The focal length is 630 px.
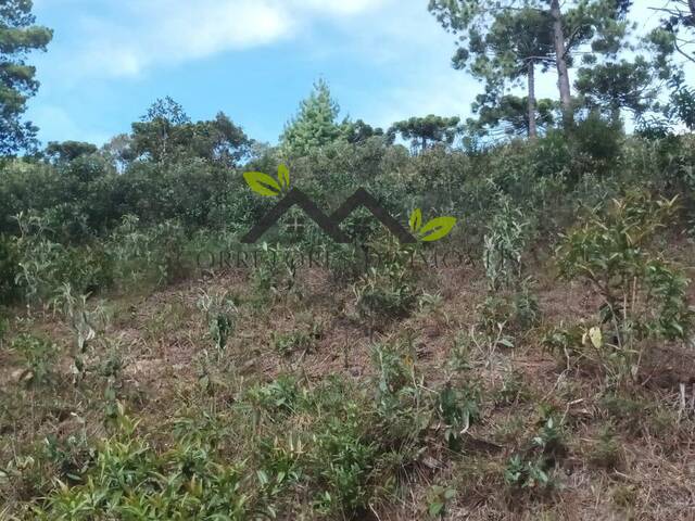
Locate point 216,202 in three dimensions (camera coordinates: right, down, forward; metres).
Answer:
(-1.32, -0.59, 6.32)

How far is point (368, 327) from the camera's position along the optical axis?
3703 mm

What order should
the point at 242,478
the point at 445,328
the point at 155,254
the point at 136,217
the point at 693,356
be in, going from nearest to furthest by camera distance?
the point at 242,478, the point at 693,356, the point at 445,328, the point at 155,254, the point at 136,217

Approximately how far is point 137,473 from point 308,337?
150 centimetres

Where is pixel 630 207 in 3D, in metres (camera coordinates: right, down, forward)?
(1.35, -0.25, 2.98)

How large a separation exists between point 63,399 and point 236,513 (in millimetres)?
1442

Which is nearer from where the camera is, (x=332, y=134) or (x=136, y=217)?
(x=136, y=217)

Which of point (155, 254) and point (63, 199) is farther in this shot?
point (63, 199)

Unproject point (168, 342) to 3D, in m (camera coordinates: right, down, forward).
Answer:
(-1.07, 0.49, 3.76)

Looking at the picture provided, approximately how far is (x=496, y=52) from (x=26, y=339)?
13.1 meters

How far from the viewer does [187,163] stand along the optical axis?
7480 mm

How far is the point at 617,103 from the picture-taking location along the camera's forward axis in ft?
47.6

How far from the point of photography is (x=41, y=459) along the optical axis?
101 inches

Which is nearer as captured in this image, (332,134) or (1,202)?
(1,202)

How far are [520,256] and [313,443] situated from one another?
1.98m

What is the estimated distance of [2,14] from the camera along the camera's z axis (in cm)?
1093

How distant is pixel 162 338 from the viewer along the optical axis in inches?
148

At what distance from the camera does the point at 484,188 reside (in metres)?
5.55

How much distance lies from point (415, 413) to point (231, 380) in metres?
1.02

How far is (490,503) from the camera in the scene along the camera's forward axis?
2357 millimetres

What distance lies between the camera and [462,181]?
6383mm

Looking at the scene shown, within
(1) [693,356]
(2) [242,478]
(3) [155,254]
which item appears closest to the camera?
(2) [242,478]

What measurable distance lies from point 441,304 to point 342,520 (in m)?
1.73
